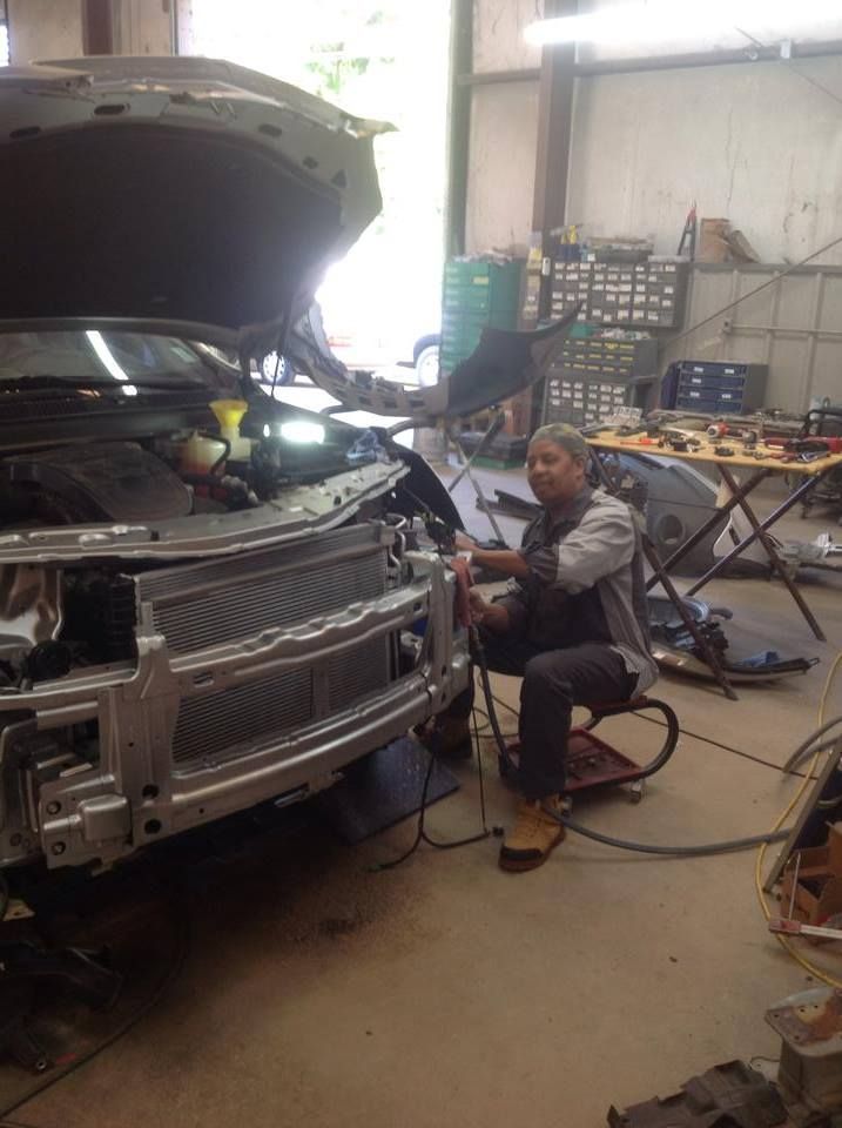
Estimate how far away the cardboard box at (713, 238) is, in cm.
753.9
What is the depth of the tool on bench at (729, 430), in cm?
458.2
